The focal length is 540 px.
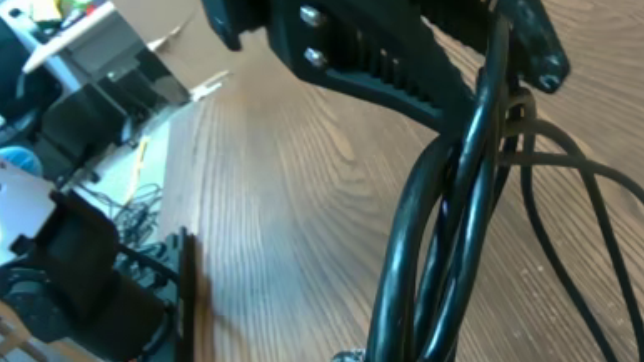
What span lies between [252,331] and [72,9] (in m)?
4.43

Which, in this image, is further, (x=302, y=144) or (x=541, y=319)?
(x=302, y=144)

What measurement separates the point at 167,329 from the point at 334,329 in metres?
0.16

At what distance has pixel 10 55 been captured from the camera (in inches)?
157.78

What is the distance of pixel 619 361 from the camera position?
267 millimetres

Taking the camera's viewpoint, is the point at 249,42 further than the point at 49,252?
Yes

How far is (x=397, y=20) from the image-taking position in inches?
5.65

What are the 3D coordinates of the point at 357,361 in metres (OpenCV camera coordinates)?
(0.006, 0.028, 0.083)

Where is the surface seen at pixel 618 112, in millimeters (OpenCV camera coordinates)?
(228, -53, 389)

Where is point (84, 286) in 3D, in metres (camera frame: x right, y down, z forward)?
(-0.168, 0.076, 0.416)

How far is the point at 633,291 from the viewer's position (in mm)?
288

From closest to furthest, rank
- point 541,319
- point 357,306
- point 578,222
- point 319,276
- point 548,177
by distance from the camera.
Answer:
point 541,319, point 578,222, point 548,177, point 357,306, point 319,276

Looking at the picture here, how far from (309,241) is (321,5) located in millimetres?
363

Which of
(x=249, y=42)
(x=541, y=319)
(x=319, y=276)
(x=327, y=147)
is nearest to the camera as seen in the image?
(x=541, y=319)

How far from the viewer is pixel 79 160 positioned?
4081mm

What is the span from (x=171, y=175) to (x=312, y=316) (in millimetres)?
432

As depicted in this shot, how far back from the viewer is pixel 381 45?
0.488 ft

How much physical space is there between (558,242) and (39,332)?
1.250 ft

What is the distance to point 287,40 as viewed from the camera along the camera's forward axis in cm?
17.9

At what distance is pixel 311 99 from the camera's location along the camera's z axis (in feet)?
2.36

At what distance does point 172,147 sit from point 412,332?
832 millimetres

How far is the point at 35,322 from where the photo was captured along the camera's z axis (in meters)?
0.42

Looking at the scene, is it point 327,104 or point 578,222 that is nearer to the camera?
point 578,222
